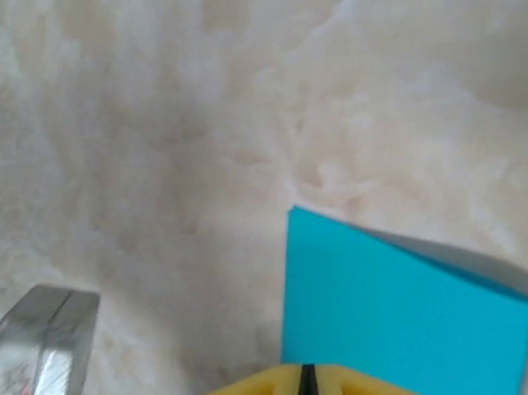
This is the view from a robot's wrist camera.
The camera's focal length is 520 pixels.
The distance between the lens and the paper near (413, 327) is 158 millimetres.
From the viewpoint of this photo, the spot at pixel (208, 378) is 257 millimetres away.
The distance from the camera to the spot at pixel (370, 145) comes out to 160 millimetres.
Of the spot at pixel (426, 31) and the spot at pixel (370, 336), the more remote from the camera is the spot at pixel (370, 336).
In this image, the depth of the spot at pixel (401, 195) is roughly 154 millimetres.
